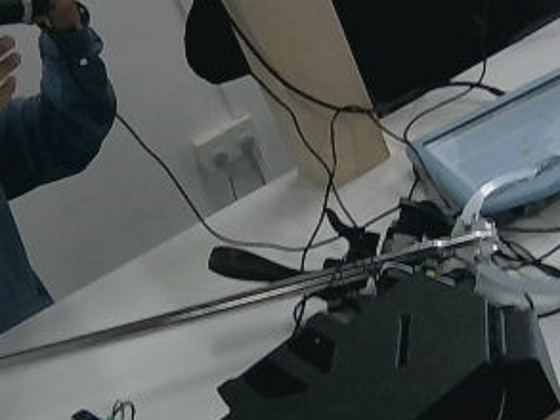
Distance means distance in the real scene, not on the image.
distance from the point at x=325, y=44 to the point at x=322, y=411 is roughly 55.7 centimeters
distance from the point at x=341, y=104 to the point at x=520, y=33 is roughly 51.1 centimeters
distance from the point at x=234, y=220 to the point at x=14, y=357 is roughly 31.2 centimeters
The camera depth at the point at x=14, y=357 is 100.2 centimeters.
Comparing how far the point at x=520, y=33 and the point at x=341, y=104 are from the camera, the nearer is the point at x=341, y=104.
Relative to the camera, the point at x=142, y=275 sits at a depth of 108.6 centimeters.
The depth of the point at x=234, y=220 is 112.2 centimeters.
